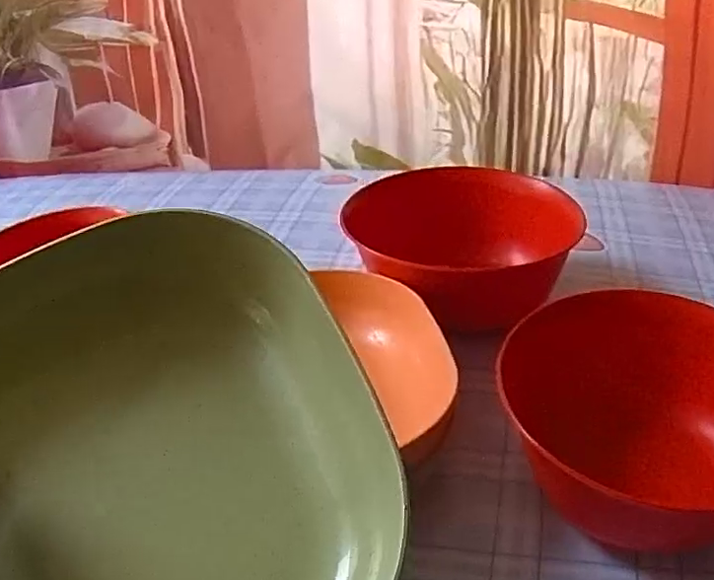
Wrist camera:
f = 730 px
what depth is the green plate at (128,449) at
Report lengths in centimeters. Just the number.
Answer: 17.5
Please tell me the depth of the orange plate at (399,360) as seen from the camera. Report lengths in centimeters. Just the number.
Answer: 31.1
I want to know how far the orange plate at (399,360) is from the green plate at (128,449). Report lengths in centimeters. Just the number.
Answer: 15.6
Could you figure out which of the spot at (63,490) and the spot at (97,27) is farther away?
Answer: spot at (97,27)
What is the distance between the camera and the spot at (51,362)? Report lengths in centimeters. Just the number.
Answer: 18.5
Tell me by how much the spot at (584,160) is farther from the camera than the spot at (581,533). Report lengths in centimeters. Just the number.
Answer: 34.7
I need to know if the spot at (495,334) is closer than 23 centimeters to the camera. Write 1 for yes and 0 for no.
Answer: 0
What distance separates the spot at (704,512) from the camera? Report lengths in centimeters. Just the number.
Answer: 19.1
